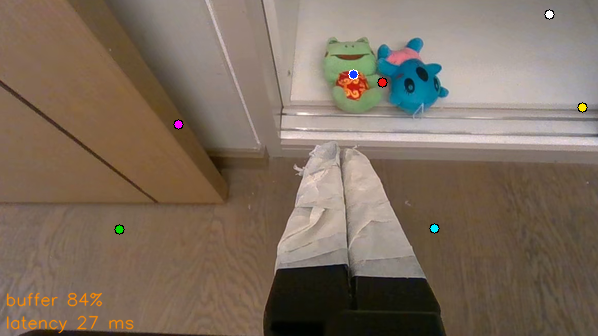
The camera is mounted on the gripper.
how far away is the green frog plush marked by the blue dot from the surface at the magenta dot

38.4 cm

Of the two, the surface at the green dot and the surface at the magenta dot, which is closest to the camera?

the surface at the magenta dot

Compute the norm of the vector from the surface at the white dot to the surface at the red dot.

49.5 cm

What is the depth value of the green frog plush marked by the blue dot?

70.6 cm

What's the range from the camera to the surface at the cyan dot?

70.1 cm

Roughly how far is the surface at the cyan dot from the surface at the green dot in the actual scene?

67.2 cm

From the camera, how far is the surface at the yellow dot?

72.2 cm

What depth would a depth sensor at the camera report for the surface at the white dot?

83.3 cm

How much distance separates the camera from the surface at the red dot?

75.8 cm

